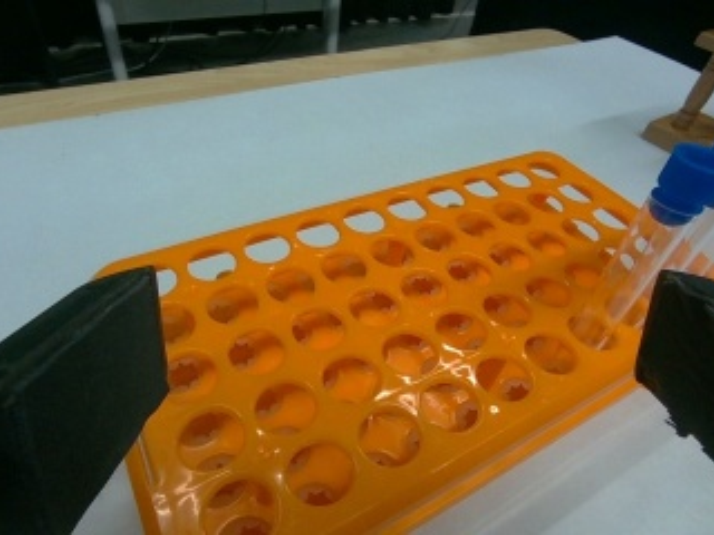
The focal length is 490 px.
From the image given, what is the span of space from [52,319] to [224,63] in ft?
6.708

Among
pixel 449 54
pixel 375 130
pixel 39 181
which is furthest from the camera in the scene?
pixel 449 54

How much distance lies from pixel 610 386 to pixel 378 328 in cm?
8.4

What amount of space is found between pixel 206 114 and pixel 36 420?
0.343m

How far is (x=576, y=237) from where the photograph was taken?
0.742 feet

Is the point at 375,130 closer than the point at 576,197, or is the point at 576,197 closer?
the point at 576,197

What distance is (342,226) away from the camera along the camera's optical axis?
0.208 meters

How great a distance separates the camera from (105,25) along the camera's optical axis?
4.644ft

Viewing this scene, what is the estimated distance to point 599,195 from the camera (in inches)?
9.69

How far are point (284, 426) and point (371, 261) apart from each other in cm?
7.5

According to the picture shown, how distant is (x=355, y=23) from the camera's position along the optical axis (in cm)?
228.7

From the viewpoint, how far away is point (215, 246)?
0.629 feet

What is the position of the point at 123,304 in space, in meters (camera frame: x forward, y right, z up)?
(0.074, -0.036, -0.006)

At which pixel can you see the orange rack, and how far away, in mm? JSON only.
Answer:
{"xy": [373, 335], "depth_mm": 167}

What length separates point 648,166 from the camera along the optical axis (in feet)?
1.231

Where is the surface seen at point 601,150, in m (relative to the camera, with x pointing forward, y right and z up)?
(0.386, 0.195, 0.093)

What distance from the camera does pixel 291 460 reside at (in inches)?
5.32
